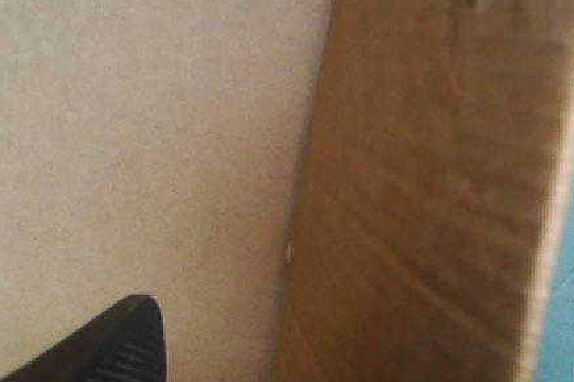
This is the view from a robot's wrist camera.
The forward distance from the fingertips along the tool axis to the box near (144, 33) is 7.3 cm.
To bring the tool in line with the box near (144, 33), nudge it left.
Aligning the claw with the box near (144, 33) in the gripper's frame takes 6.1 cm left and 4.7 cm up.
